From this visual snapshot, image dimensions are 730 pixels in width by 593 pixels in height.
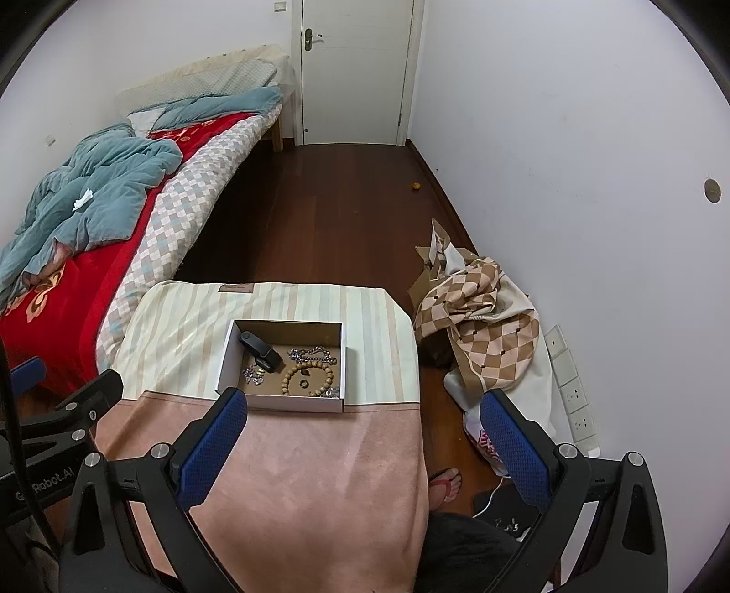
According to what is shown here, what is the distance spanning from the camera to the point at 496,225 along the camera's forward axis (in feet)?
3.321

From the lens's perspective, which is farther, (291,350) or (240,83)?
(240,83)

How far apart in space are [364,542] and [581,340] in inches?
27.65

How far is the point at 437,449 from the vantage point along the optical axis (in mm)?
760

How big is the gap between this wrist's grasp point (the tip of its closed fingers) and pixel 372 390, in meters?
0.309

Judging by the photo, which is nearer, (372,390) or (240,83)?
(372,390)

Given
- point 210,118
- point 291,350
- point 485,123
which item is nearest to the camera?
point 291,350

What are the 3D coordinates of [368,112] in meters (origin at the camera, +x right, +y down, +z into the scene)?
(0.045, -1.575, 1.847)

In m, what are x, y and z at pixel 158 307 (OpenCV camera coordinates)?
(-0.432, -0.005, 0.481)

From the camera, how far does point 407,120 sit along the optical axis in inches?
75.42

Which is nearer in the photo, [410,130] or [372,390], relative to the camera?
[372,390]

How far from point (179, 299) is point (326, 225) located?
0.974m

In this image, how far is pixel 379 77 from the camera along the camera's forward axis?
158.6 centimetres

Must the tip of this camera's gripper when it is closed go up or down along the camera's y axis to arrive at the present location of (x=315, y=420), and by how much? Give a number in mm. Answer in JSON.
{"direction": "down", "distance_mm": 127}

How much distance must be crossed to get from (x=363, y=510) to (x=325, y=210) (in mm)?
1402

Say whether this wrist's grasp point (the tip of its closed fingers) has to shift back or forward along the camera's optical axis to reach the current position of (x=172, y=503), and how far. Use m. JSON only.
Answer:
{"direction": "back", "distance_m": 0.084}

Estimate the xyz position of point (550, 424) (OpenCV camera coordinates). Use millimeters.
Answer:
(537, 329, 627)

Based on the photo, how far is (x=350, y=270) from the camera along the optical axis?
119.1 cm

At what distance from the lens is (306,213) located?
1420mm

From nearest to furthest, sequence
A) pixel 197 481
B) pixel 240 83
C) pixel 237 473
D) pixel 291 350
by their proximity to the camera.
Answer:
pixel 197 481, pixel 237 473, pixel 291 350, pixel 240 83

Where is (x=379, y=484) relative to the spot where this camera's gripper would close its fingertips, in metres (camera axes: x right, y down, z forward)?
(0.023, 0.209, 0.212)

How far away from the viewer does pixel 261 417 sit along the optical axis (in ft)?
1.270

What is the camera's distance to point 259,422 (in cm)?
38.2

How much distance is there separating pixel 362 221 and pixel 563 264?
1001 millimetres

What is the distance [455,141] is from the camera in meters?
1.254

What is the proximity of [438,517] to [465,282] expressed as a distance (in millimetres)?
618

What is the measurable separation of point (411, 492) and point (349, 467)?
98mm
